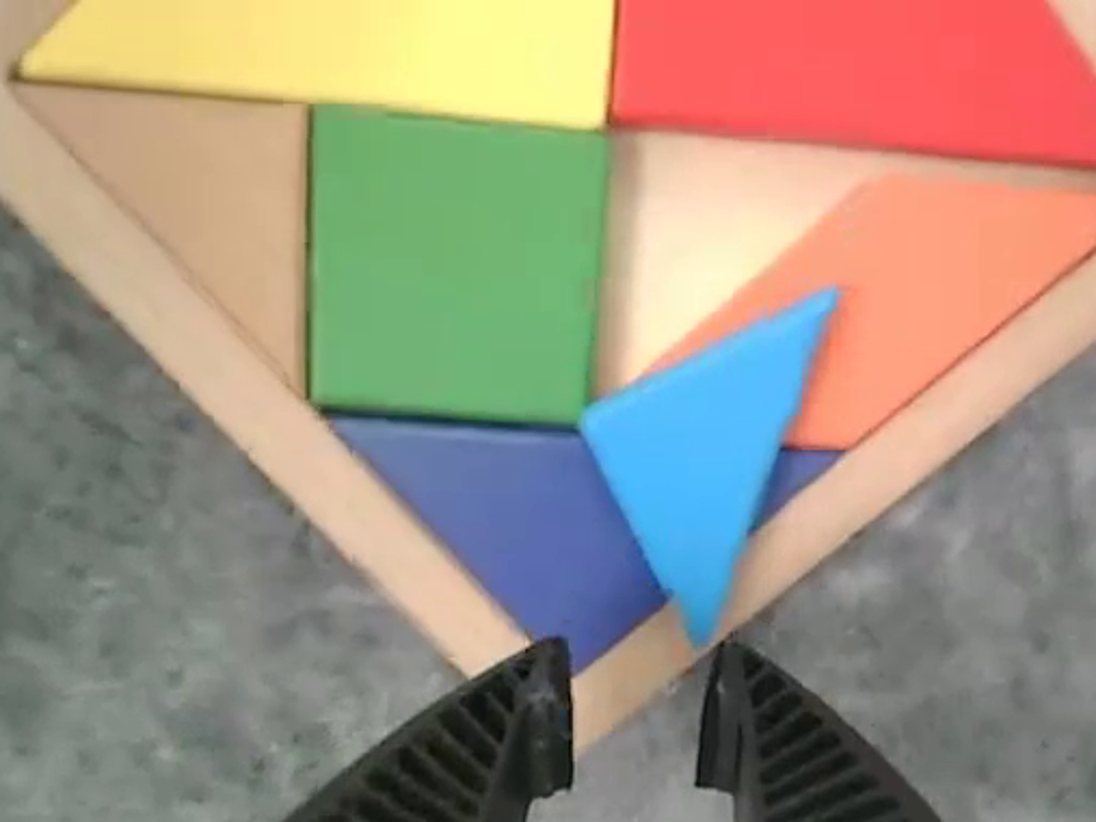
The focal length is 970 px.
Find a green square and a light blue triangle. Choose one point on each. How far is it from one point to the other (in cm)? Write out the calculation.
Green square: pixel (459, 232), depth ≈ 12.1 cm
Light blue triangle: pixel (684, 442), depth ≈ 12.7 cm
Difference across the image ≈ 3.8 cm
Depth difference = 12.7 − 12.1 = 0.6 cm
Straight-line distance = √(difference across the image² + depth difference²) = √(3.8² + 0.6²) = 3.8 cm
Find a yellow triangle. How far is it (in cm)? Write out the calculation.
Location: (478, 59)
Edges: (22, 63), (608, 63)
Apparent size = 608 − 22 = 586 px
True size ≈ 6.9 cm
Depth = focal length × true size ÷ apparent size = 970 × 6.9 ÷ 586 = 11.4 cm
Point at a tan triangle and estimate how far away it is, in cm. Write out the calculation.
Location: (208, 171)
Edges: (159, 239), (299, 106)
Apparent size = √((299 − 159)² + (239 − 106)²) = 193 px
True size ≈ 2.4 cm
Depth = focal length × true size ÷ apparent size = 970 × 2.4 ÷ 193 = 12.1 cm
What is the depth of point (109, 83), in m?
0.12
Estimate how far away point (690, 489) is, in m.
0.13
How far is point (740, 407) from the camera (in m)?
0.12
